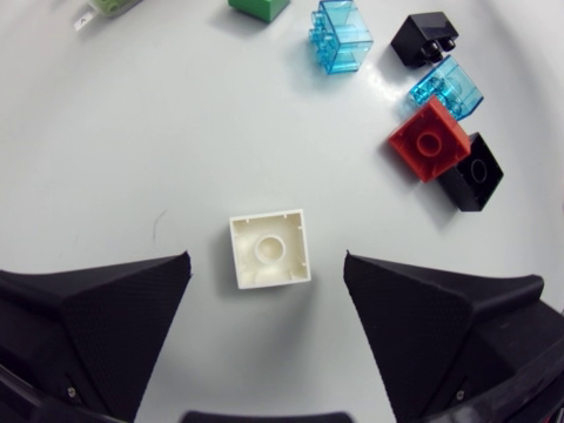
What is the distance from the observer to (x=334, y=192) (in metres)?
0.135

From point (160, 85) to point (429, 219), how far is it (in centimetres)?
17.6

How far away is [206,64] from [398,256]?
0.155 m

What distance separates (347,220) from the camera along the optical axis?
13.6cm

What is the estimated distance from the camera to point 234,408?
0.443 feet

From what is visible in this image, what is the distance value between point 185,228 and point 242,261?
1.59 inches

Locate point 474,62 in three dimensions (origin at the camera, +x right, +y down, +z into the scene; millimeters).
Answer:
(148, -107, 138)

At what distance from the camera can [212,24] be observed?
133 mm

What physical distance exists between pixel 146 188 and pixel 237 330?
0.306ft

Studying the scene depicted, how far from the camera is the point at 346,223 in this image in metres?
0.136

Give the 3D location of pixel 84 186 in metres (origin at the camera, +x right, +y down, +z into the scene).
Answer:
(-0.123, -0.014, 0.132)

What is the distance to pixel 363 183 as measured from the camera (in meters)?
0.136

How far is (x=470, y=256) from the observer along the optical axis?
138mm

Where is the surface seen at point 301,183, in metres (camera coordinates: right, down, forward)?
(0.010, -0.014, 0.135)

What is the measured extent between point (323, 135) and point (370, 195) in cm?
4.0

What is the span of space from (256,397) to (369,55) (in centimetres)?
22.0

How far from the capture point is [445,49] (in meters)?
0.116

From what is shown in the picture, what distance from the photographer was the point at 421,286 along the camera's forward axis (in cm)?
5.9
